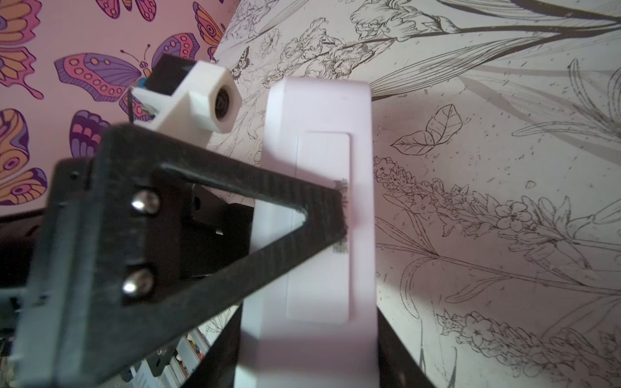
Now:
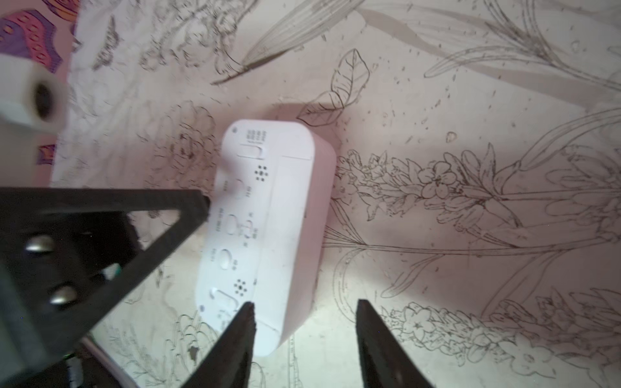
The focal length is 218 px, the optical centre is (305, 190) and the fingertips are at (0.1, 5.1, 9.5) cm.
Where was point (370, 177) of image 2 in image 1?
[450, 203]
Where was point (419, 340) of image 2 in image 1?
[476, 346]
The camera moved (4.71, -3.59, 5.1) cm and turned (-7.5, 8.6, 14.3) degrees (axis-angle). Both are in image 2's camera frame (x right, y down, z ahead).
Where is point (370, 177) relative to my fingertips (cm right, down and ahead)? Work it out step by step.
In image 1: (450, 203)
Lens distortion: small
Corrected for the turn = (450, 203) rotated by (7.5, -8.6, -14.3) degrees = (404, 145)
Disparity in x = 404 - 370 = 34 px
Pixels from centre = 404 - 305 = 99 px
Depth = (focal length × move right - pixels from centre × move ahead) / disparity = (218 × 4.71 - 99 × 5.1) / 34 = (1026.78 - 504.9) / 34 = 521.88 / 34 = 15.3 cm
Right of the camera = (x - centre x) × depth / focal length = (370 - 305) × 15.3 / 218 = 4.6 cm
Down from the camera = (y - centre y) × depth / focal length = (177 - 190) × 15.3 / 218 = -0.9 cm
Offset = (right, down, depth) - fingertips = (4.6, -0.9, 15.3) - (0.1, 5.1, 9.5) = (4.5, -6.0, 5.8) cm
If I closed now, would that point be between the fingertips? no
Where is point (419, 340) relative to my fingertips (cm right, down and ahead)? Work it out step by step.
In image 1: (476, 346)
Lens distortion: small
Corrected for the turn = (476, 346) rotated by (7.5, -8.6, -14.3) degrees = (444, 259)
Disparity in y = 259 - 340 = -81 px
Pixels from centre = 259 - 190 = 69 px
Depth = (focal length × move down - pixels from centre × move ahead) / disparity = (218 × (-3.59) - 69 × 5.1) / (-81) = (-782.62 - 351.9) / (-81) = -1134.52 / (-81) = 14.0 cm
Right of the camera ≈ 7.3 cm
Down from the camera ≈ 9.0 cm
Offset = (right, down, depth) - fingertips = (7.3, 9.0, 14.0) - (0.1, 5.1, 9.5) = (7.2, 3.9, 4.5) cm
If I closed now, would that point be between the fingertips? no
